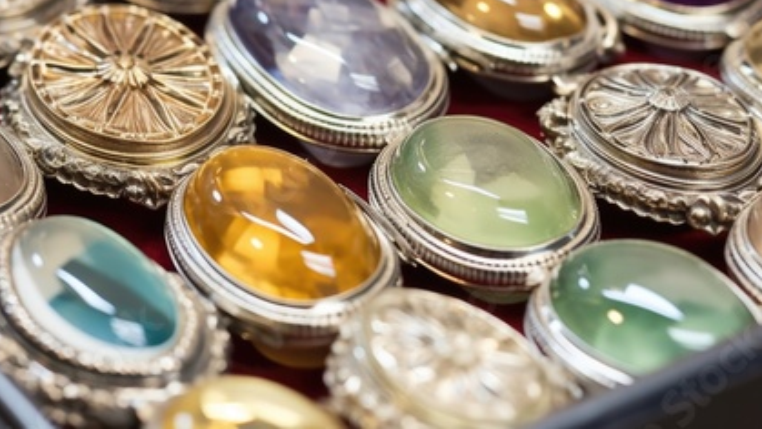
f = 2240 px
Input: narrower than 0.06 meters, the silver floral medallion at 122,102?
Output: yes
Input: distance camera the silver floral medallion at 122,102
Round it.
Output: approximately 23 centimeters
